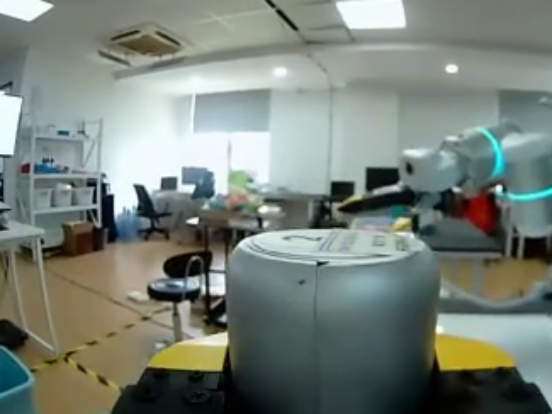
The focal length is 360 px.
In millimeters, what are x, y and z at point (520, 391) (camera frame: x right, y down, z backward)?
(53, 44, -61)

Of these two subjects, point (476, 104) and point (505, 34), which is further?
point (476, 104)

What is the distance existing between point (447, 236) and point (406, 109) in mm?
3171

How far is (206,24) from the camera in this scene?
3441mm

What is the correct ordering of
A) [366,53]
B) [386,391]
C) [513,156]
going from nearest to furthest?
1. [386,391]
2. [513,156]
3. [366,53]

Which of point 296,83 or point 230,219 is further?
point 296,83

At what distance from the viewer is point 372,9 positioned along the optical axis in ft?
9.412

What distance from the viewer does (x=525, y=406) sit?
55 millimetres

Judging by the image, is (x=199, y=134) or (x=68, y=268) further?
(x=199, y=134)

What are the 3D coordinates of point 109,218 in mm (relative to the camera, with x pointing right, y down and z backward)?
(-2440, 191, -4862)

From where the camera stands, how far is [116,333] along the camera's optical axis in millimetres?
2164

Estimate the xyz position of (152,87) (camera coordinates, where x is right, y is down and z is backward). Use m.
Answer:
(-2.071, -1.879, -5.390)

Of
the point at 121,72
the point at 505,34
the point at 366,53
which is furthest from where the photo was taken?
the point at 121,72

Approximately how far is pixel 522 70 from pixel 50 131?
6.056 meters

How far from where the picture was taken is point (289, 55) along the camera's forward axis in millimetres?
4072

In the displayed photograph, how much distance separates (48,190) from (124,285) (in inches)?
73.70

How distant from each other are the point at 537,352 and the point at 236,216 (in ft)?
6.648

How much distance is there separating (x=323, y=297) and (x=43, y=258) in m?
4.595

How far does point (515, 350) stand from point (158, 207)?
5528 mm

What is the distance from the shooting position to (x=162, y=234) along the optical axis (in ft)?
18.097

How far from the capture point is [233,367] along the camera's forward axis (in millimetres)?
85

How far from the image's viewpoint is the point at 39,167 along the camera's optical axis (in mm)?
3725

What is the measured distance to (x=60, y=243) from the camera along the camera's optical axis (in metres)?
4.099
